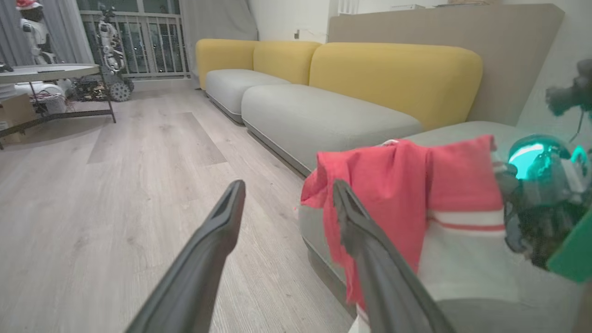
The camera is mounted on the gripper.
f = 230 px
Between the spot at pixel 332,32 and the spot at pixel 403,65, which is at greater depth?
the spot at pixel 332,32
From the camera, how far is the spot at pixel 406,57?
approximately 1.19 meters
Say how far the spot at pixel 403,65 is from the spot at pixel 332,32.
approximately 1.08 meters
